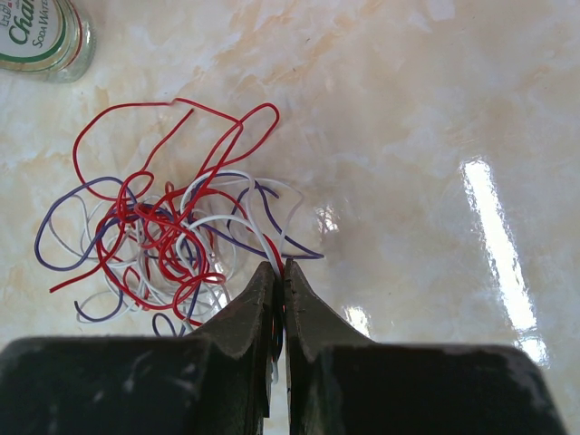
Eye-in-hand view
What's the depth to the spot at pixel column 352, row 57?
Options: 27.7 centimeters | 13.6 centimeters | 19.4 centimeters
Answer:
19.4 centimeters
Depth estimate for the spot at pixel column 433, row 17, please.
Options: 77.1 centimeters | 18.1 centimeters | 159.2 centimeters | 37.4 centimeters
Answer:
18.1 centimeters
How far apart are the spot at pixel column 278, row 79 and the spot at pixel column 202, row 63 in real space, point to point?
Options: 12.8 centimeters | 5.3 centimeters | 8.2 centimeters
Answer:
5.3 centimeters
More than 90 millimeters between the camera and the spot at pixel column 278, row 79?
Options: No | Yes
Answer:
Yes
